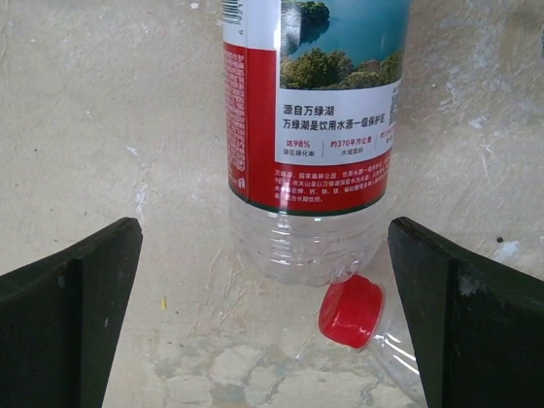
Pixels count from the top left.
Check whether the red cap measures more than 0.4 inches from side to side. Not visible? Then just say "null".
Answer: yes
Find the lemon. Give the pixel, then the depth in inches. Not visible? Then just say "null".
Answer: null
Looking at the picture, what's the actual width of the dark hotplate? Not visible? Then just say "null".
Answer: null
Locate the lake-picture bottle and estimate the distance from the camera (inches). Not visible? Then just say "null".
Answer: 316,88, 4.9 inches
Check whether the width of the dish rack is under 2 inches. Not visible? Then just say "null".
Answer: null
